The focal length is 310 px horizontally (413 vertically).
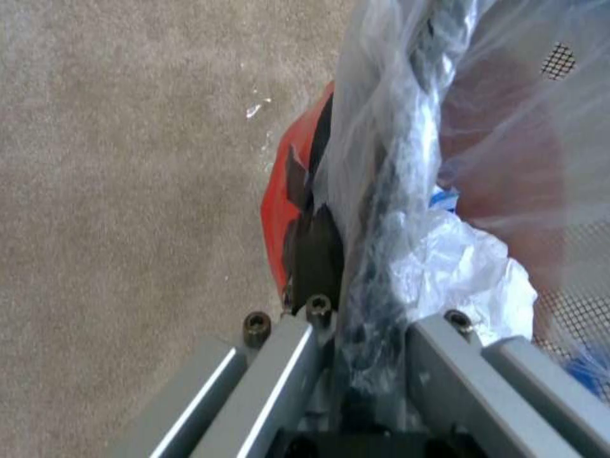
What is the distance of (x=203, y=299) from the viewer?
1.446 feet

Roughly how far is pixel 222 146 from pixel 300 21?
0.795 ft

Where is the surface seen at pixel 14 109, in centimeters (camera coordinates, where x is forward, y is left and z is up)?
(37.8, 35.5, 11.0)

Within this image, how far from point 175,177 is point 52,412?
0.26 meters

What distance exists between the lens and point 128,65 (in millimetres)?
438

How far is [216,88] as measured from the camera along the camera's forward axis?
0.49m

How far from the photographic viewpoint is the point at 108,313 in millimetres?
392

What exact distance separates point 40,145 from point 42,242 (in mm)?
92

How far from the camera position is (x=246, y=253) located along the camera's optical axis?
0.47m

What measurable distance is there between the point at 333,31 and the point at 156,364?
0.53 meters

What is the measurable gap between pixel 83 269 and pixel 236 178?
0.22m

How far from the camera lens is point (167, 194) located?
17.25 inches

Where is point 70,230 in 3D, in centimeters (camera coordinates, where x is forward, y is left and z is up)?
(38.6, 29.3, -0.1)

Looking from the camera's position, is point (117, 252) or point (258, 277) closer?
point (117, 252)

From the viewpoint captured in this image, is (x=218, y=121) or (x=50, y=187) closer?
(x=50, y=187)

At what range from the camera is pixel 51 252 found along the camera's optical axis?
375mm

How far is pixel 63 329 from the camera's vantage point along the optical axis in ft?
1.22

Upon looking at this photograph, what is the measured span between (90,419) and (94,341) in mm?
68

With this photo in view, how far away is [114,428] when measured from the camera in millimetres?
378

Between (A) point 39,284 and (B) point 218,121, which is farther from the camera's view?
(B) point 218,121

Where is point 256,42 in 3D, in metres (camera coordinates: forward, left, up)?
(0.526, 0.081, 0.238)
